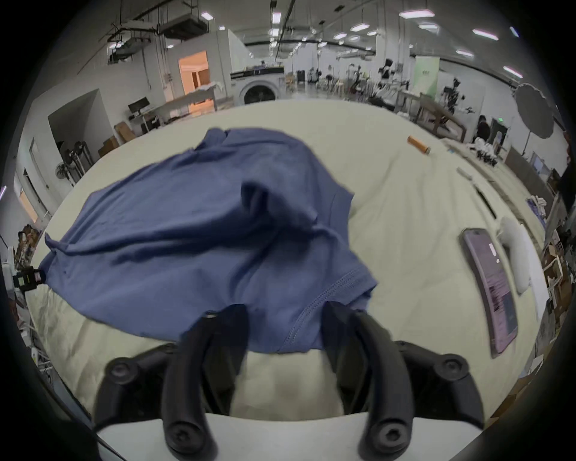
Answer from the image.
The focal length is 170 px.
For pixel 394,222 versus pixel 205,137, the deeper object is pixel 205,137.
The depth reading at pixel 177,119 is 422.2 centimetres.
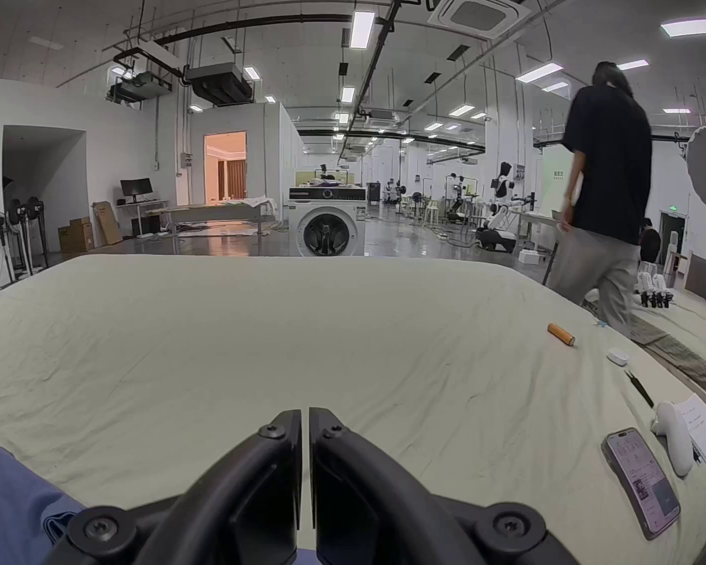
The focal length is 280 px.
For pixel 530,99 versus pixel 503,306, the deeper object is pixel 530,99.
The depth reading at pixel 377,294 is 71.3 centimetres.
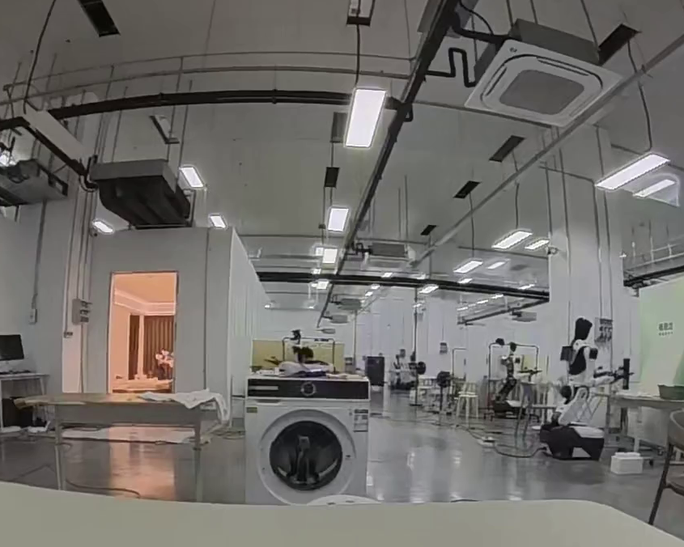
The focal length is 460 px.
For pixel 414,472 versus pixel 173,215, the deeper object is pixel 173,215.
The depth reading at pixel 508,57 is 330.1 centimetres.
